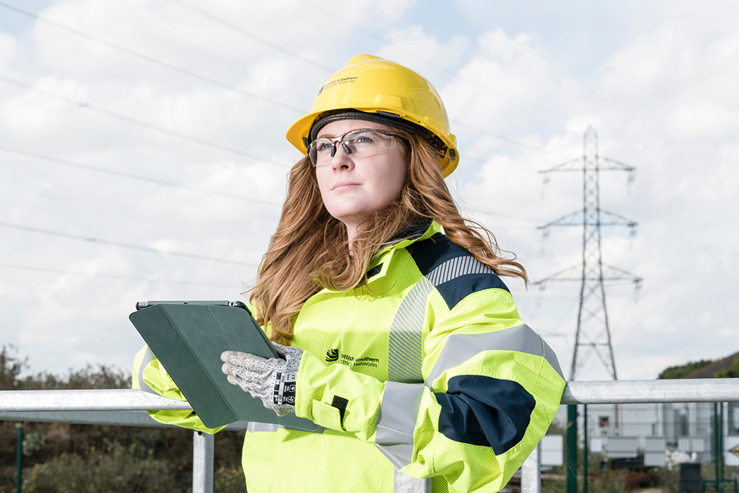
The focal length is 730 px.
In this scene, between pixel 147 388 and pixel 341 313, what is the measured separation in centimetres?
67

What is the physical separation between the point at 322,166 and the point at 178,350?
2.29 feet

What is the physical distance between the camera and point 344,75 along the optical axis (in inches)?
88.1

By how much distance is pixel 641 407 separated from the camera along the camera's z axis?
15104mm

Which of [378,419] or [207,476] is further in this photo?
[207,476]

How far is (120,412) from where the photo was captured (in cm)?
266

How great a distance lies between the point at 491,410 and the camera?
1522 millimetres

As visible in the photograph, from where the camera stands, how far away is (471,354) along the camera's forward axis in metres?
1.58

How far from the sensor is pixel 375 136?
2119mm

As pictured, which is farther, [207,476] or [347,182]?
[207,476]

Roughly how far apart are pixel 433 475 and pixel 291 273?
2.93ft

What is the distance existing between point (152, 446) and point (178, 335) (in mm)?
9665

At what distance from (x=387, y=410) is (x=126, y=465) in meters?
9.22

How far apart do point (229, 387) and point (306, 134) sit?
103cm

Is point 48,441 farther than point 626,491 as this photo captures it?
No

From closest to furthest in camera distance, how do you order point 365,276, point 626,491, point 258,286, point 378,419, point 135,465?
point 378,419, point 365,276, point 258,286, point 135,465, point 626,491

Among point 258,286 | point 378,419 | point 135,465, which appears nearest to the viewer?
point 378,419

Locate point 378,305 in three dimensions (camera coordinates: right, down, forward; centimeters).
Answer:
(2, 15, 186)

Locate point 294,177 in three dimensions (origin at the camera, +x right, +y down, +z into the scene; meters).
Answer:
(-0.26, -0.24, 2.50)

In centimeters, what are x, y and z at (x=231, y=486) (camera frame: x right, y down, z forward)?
(-183, 317, 967)

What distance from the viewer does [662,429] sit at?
582 inches

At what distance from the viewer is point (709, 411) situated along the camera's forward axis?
14465 mm

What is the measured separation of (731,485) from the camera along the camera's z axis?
12.8 m
